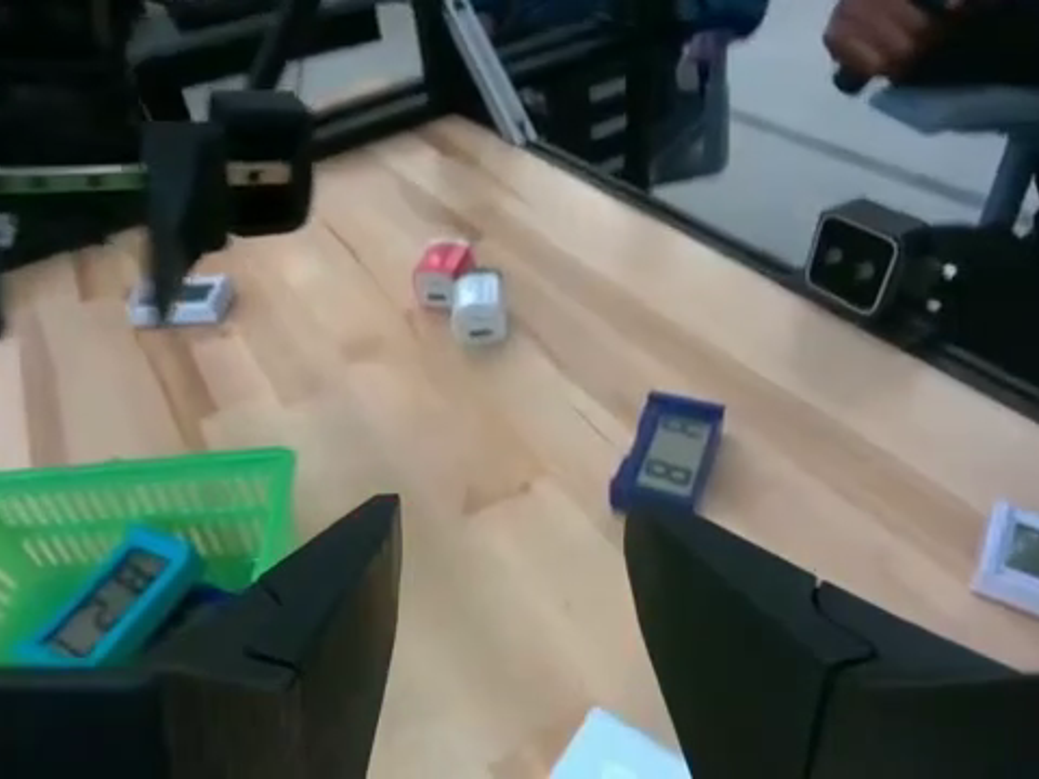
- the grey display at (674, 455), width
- 2.1 centimetres.
